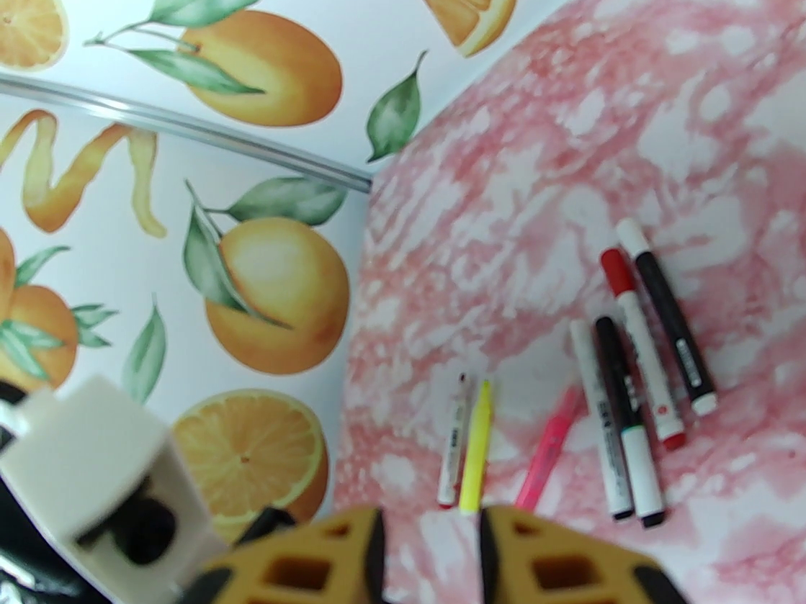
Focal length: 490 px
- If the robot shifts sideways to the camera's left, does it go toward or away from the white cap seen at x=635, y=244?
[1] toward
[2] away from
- [2]
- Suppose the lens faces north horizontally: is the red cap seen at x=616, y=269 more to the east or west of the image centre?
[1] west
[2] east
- [2]
